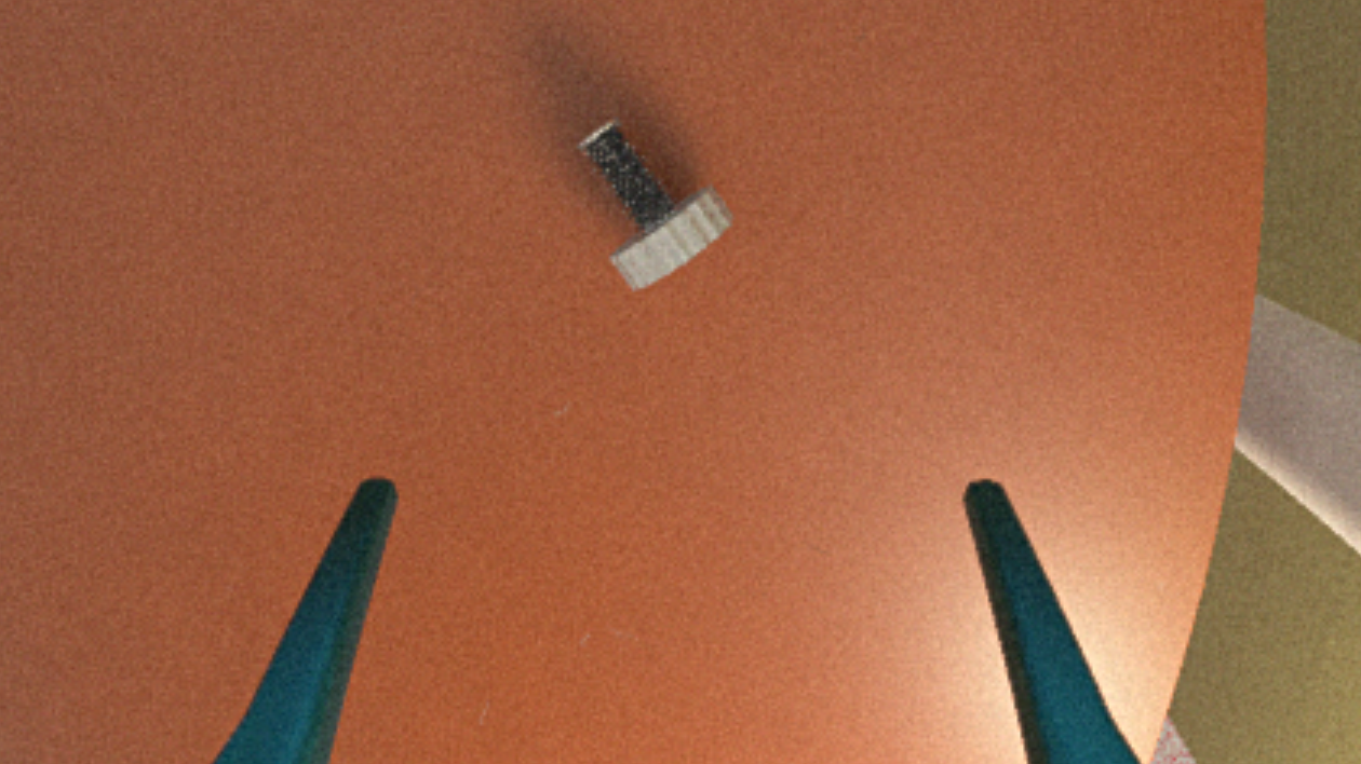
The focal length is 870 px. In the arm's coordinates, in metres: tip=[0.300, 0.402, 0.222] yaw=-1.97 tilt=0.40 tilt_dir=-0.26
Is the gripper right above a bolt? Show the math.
Bolt: pixel (652, 212)
Going straight down, the gripper lands at: (706, 302)
Gap right in the picture ≈ -0.016 m
Gap up in the picture ≈ 0.035 m
Picture right, in the arm's axes = (cos(yaw), sin(yaw)) = (cos(-1.97), sin(-1.97)) = (-0.389, -0.921)
Picture up, in the arm's axes = (-sin(yaw), cos(yaw)) = (0.921, -0.389)
Move = gap right × picture right + gap up × picture up = -0.016 × (-0.389, -0.921) + 0.035 × (0.921, -0.389) = (0.038, 0.001) m
Target = tip + move = (0.300, 0.402) + (0.038, 0.001) = (0.338, 0.403) m
Distance to move = √(0.038² + 0.001²) = 0.038 m
Lined up (within 0.02 m)? 0.038 ≥ 0.02, so no
